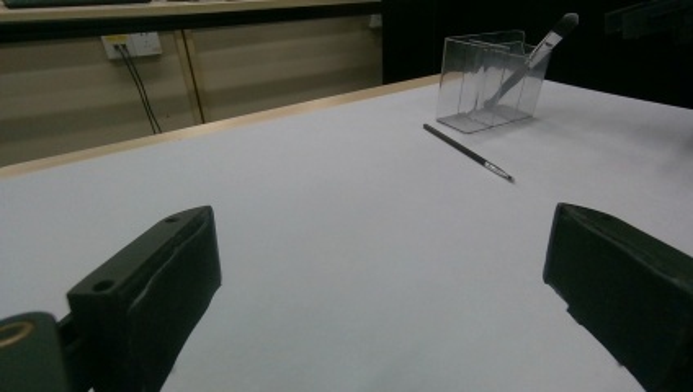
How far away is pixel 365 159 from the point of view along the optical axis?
0.368 metres

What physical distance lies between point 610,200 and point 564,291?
282mm

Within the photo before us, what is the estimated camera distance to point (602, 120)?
46.1 centimetres

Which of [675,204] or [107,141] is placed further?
[107,141]

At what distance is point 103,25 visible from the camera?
854 millimetres

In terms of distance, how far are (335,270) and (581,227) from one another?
17.2 centimetres

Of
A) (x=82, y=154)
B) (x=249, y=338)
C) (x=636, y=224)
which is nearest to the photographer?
(x=249, y=338)

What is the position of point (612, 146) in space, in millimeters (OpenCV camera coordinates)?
(297, -56, 394)

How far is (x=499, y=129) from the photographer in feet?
1.421

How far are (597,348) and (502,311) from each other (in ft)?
0.158

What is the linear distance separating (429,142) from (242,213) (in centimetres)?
22.5

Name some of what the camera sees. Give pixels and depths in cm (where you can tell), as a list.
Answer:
- clear three-compartment organizer (482, 80)
- grey-bristled brush (535, 54): 41.2 cm
- thin black brush (464, 151): 38.0 cm

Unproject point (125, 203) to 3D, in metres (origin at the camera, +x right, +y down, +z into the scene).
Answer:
(-0.190, 0.006, 0.302)

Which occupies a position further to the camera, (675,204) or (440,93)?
(440,93)

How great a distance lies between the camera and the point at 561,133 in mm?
426

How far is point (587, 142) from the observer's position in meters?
0.402

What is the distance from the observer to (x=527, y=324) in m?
0.200

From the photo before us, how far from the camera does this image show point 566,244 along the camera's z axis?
0.085 meters
